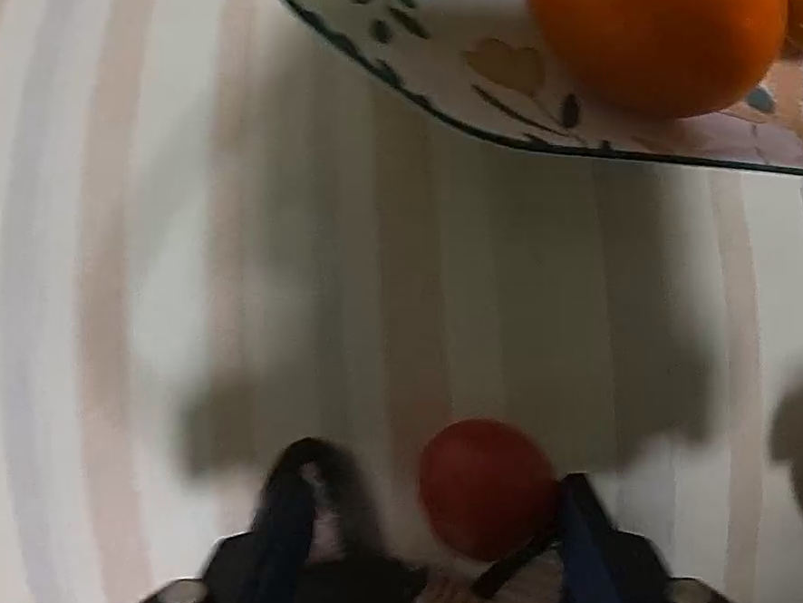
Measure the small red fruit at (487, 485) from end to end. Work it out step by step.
Physical size: about 3.1 cm
Edges: (426, 520), (545, 453)
Size in pixels = sqrt((545 - 426)^2 + (520 - 453)^2) = 137 px
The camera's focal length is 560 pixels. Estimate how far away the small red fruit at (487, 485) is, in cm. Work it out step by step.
Depth = focal length * physical size / size in pixels = 560 * 3.1 / 137 = 12.7 cm
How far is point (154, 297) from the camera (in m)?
0.133
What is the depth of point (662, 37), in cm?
9.5
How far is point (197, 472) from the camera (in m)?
0.133
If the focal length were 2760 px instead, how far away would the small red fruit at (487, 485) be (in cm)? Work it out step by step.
Depth = focal length * physical size / size in pixels = 2760 * 3.1 / 137 = 62.5 cm
